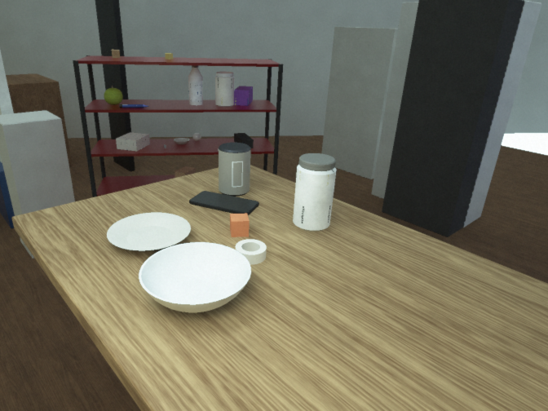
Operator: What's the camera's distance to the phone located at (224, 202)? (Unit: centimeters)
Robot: 88.0
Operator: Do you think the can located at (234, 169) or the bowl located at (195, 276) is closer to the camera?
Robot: bowl
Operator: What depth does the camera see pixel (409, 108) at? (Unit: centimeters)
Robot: 243.1
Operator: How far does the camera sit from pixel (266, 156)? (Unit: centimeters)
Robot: 214.1
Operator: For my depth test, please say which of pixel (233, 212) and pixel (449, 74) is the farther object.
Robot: pixel (449, 74)
